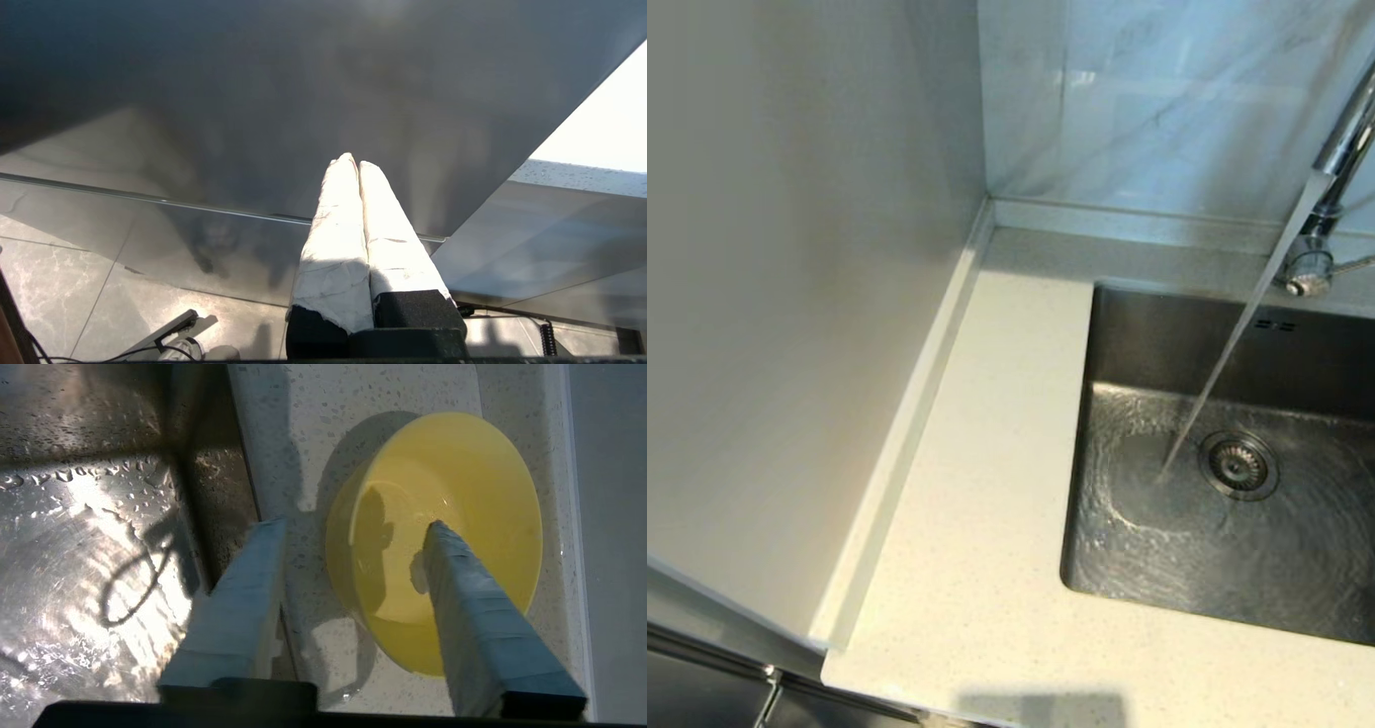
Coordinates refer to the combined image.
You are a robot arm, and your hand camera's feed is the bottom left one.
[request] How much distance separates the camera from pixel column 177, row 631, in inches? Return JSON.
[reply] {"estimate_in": 14.4}
